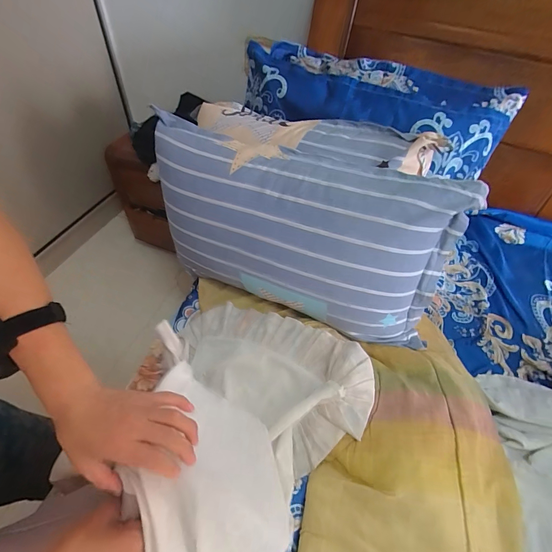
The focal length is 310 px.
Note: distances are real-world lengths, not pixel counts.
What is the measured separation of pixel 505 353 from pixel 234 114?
0.939 meters

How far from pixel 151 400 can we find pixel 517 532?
24.37 inches

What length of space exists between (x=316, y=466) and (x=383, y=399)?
179 mm

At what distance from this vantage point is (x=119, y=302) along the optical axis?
144.0cm

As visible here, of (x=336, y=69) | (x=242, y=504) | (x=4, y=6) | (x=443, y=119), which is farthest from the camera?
(x=4, y=6)

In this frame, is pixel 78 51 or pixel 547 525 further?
pixel 78 51

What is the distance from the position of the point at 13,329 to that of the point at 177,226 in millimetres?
450

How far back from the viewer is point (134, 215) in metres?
1.447

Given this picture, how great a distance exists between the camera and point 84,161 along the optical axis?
143.2 centimetres

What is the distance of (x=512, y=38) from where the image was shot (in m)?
0.891

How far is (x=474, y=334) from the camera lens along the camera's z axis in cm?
82.9

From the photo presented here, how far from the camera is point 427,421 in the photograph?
566mm

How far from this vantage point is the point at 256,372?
62.9 cm

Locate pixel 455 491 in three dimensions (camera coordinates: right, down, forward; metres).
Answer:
(0.289, 0.346, 0.505)

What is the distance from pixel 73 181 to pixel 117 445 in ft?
4.933

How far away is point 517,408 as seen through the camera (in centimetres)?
63.1

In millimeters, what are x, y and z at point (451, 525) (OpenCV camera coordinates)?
(268, 381, 480)

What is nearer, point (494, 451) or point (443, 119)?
point (494, 451)

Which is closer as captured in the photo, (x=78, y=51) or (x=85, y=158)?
(x=78, y=51)

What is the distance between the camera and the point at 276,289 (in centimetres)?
68.0

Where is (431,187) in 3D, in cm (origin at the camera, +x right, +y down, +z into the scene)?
(27.2, -15.5, 55.1)

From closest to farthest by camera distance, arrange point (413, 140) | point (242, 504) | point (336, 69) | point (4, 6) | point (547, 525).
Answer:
point (242, 504) → point (547, 525) → point (413, 140) → point (336, 69) → point (4, 6)
